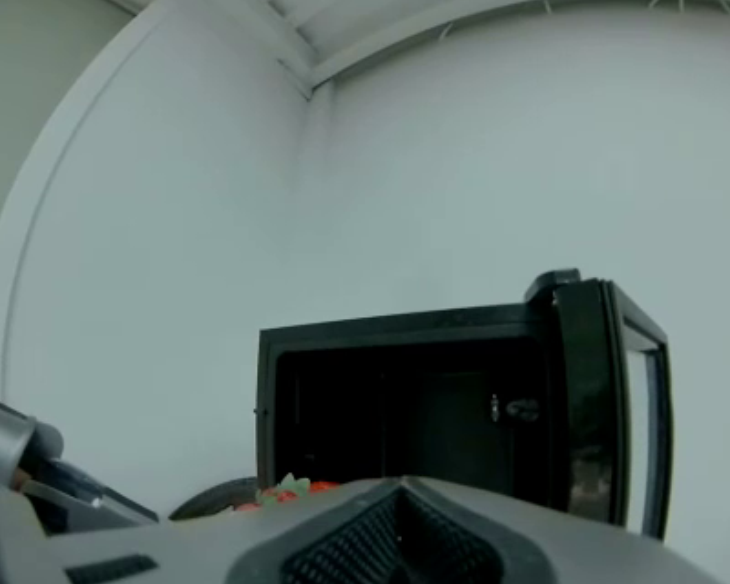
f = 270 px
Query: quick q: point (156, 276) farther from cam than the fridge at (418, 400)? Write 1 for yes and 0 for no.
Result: 1
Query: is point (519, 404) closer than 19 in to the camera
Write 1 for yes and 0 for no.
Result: 1
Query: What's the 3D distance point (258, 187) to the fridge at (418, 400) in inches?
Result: Looks like 43.9 in.
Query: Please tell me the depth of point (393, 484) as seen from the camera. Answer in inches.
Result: Depth: 3.6 in.
